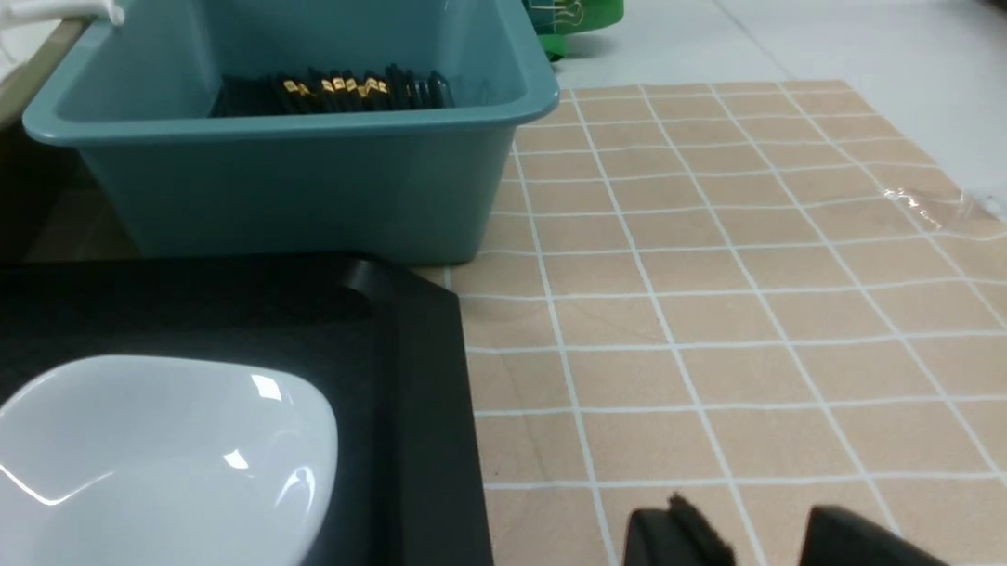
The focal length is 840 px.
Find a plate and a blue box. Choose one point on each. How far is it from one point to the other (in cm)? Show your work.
Plate: pixel (134, 482), depth ≈ 29.3 cm
Blue box: pixel (283, 196), depth ≈ 37.0 cm
Offset in the image plane ≈ 12.0 cm
Depth offset = 37.0 − 29.3 = 7.7 cm
Straight-line distance = √(offset in the image plane² + depth offset²) = √(12.0² + 7.7²) = 14.3 cm
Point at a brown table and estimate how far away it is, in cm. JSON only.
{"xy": [746, 325], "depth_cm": 37.2}
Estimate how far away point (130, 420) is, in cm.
30.0
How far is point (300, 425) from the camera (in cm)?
28.0
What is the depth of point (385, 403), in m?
0.321
